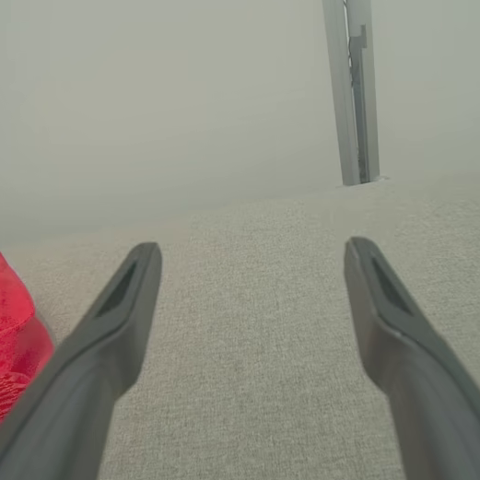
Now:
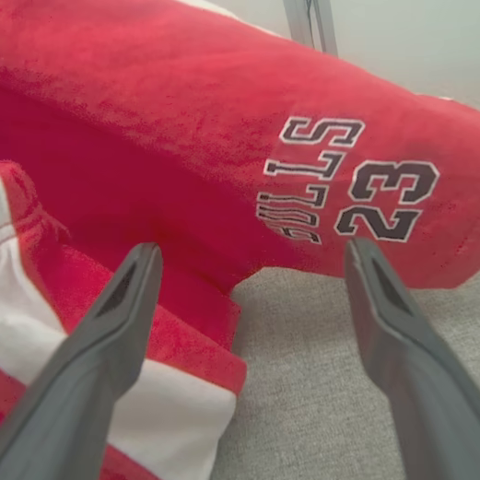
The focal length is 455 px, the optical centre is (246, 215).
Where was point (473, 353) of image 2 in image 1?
out of view
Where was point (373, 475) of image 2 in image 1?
out of view
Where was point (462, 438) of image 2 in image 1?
on the gripper
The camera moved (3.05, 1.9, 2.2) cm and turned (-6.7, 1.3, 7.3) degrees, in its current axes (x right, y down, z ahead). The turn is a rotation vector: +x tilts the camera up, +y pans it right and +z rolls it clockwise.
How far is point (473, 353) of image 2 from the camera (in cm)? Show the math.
Match in image 1: out of view, so can't triangulate
Depth by eye ≈ 19.1 cm
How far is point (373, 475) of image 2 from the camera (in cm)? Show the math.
Match in image 1: out of view, so can't triangulate
Depth by eye ≈ 16.5 cm
